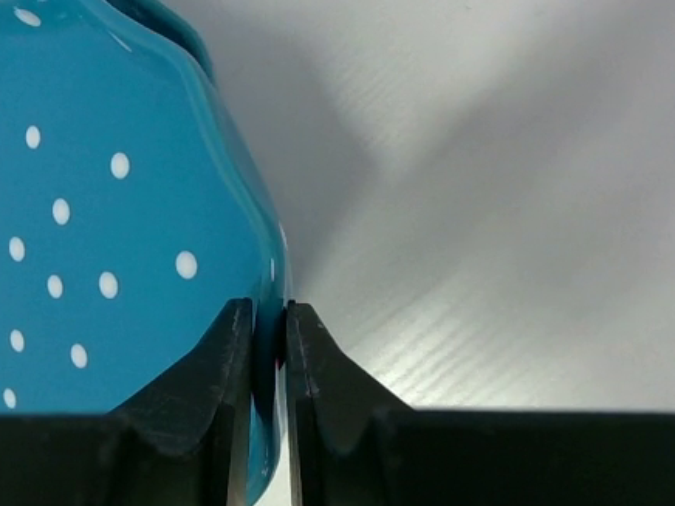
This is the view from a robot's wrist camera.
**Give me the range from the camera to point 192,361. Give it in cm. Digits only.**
10.1

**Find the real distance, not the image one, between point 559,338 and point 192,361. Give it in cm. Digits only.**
15.0

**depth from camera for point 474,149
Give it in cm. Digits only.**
20.5

